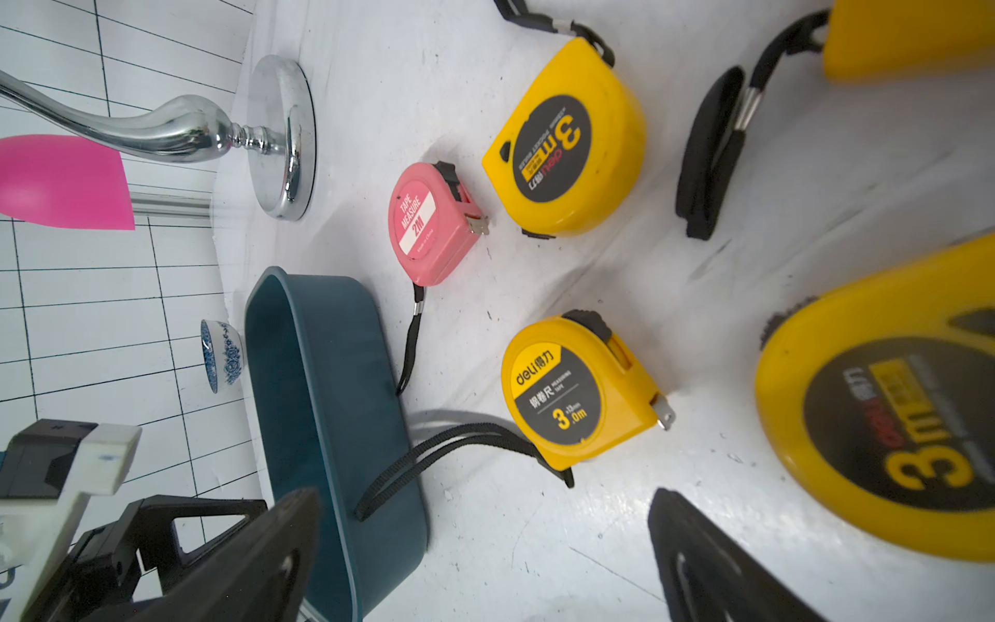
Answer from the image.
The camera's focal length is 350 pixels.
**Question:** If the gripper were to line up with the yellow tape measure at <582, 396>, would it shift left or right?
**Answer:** right

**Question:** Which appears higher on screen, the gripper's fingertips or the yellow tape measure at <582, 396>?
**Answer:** the yellow tape measure at <582, 396>

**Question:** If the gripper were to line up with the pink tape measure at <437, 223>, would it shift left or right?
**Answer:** left

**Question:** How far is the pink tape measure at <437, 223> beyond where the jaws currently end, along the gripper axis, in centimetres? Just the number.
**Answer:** 12.3

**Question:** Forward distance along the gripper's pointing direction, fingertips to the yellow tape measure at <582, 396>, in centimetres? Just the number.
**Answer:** 4.1

